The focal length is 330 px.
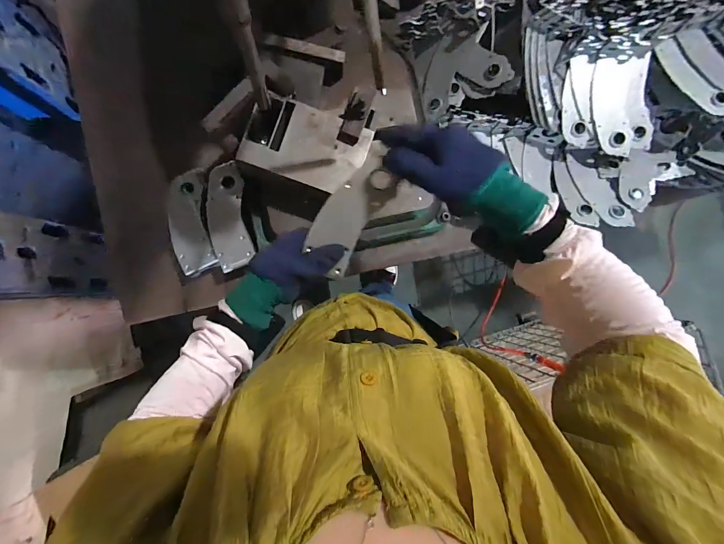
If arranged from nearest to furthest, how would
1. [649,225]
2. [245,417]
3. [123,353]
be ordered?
[245,417] < [123,353] < [649,225]

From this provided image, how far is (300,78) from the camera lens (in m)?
0.549

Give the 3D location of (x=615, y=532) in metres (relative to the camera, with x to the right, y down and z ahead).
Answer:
(0.137, 0.141, 0.177)

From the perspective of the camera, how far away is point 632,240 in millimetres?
1416

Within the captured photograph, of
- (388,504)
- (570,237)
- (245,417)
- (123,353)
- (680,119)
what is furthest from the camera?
(123,353)

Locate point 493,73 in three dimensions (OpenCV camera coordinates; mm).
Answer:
(242, -365, 601)

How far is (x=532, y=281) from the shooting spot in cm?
39.1

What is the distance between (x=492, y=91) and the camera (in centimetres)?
61.6

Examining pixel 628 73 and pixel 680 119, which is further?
pixel 680 119

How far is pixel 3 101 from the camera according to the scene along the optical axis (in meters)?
0.702

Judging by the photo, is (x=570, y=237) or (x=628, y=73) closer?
(x=570, y=237)

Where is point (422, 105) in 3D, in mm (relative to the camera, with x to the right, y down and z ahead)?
(118, -325, 637)

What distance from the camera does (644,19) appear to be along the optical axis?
1.814 feet

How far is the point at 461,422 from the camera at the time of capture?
0.741 feet

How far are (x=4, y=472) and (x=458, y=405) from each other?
3.024 feet

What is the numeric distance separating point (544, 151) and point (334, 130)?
0.420 meters

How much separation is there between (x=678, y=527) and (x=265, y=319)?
0.392m

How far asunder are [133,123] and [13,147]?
14.73 inches

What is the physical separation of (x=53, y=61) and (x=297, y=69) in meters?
0.612

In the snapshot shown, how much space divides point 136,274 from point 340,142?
438mm

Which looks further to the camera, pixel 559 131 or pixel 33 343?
pixel 33 343

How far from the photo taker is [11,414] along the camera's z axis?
671 millimetres

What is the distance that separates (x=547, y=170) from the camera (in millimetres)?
629
